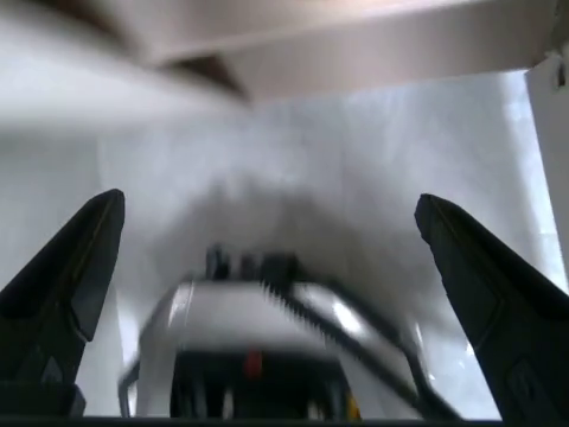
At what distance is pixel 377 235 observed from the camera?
0.796 meters

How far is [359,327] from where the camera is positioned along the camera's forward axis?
0.560 meters

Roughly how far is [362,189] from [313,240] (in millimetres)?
145

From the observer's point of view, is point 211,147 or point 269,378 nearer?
point 269,378

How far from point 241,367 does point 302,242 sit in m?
0.305

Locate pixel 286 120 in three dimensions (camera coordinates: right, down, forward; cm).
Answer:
(0.0, -18.9, 78.8)

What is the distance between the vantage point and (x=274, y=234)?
84.1 centimetres

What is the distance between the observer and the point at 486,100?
2.334 feet

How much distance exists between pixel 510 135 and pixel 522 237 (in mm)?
185

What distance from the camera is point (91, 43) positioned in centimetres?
31.2

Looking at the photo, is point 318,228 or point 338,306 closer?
point 338,306

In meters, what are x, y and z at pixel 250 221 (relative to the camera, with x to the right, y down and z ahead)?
(-0.078, 0.017, 0.848)

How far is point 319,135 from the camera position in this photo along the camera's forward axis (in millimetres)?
781

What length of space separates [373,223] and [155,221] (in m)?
0.497

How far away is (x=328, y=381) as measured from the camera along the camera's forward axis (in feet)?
1.942

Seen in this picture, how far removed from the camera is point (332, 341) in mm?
562

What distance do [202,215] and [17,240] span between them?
0.374m

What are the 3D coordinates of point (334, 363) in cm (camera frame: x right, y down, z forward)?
(7.2, 22.1, 58.1)

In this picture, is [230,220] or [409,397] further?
[230,220]

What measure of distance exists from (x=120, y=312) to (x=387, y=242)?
2.286ft

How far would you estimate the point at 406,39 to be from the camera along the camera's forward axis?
0.602 metres
